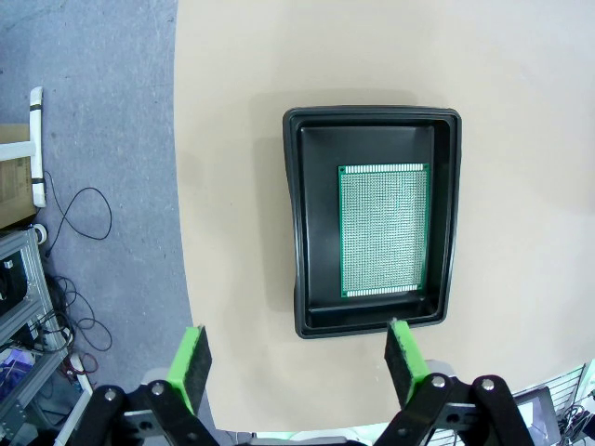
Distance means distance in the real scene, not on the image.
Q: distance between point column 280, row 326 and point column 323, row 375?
0.079 metres.

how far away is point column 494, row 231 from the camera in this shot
0.297 metres.

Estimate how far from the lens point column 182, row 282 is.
1.225 metres.

